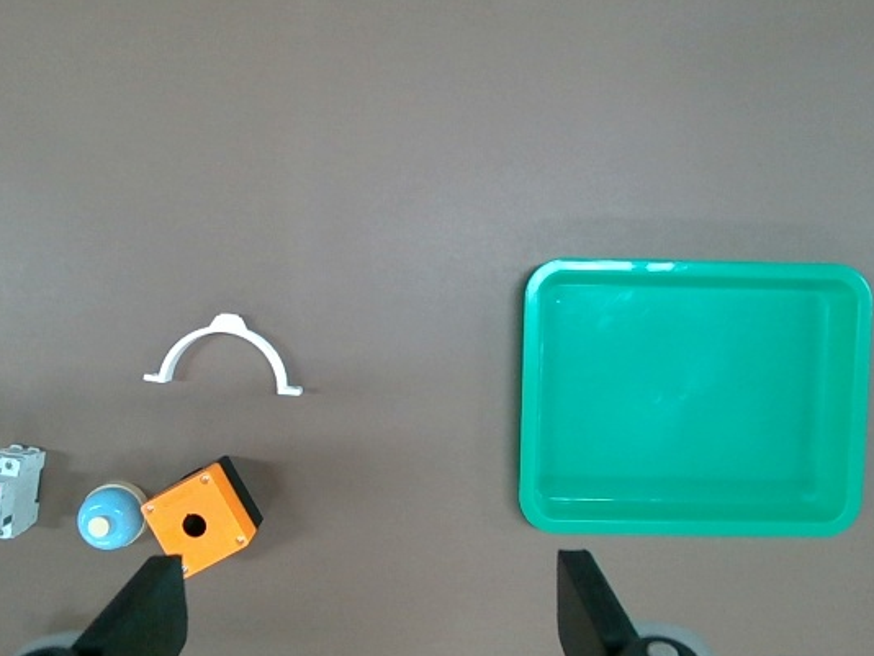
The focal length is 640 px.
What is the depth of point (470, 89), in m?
0.612
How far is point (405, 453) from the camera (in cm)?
63.1
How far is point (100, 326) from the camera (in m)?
0.623
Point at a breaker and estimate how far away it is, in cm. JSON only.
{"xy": [0, 494], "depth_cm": 56.7}
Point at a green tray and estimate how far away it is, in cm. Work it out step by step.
Location: (694, 391)
Endpoints: (523, 395), (866, 401)
Size in the image = sqrt((866 - 523)^2 + (401 - 395)^2) = 343 px
Physical size: about 33.0 cm
Distance = focal length * physical size / size in the image = 640 * 33.0 / 343 = 61.6 cm
